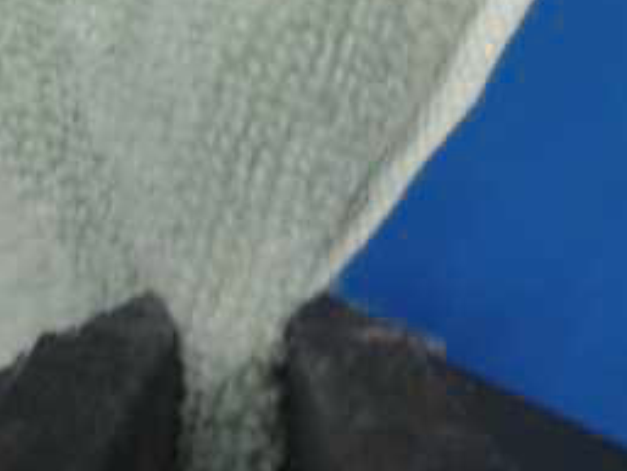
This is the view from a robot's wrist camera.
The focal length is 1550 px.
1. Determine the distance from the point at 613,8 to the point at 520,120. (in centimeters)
Close to 1.9 centimeters.
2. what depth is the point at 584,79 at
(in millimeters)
Estimated at 215 millimeters.
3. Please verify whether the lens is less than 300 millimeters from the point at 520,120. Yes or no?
Yes
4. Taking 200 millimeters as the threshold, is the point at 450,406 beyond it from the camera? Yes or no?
No
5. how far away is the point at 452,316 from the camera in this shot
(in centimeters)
Roughly 22.8 centimeters from the viewpoint.
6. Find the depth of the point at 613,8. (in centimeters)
It's 21.2 centimeters away.
